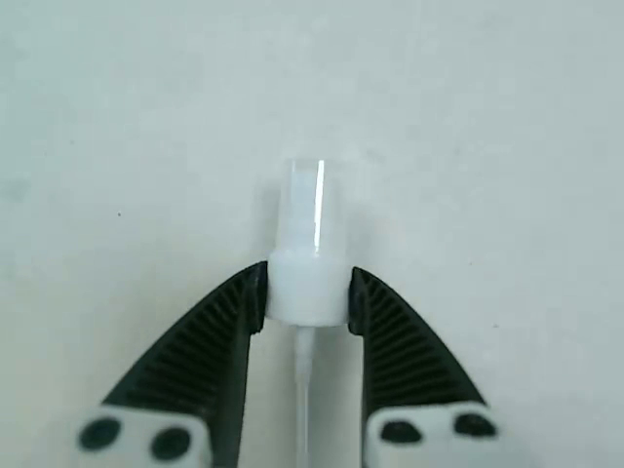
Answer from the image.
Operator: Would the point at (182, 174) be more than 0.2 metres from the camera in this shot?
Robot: no
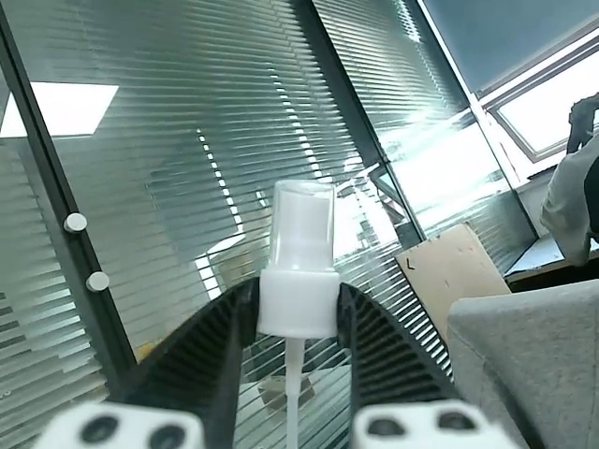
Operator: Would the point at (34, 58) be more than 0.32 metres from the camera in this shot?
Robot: yes
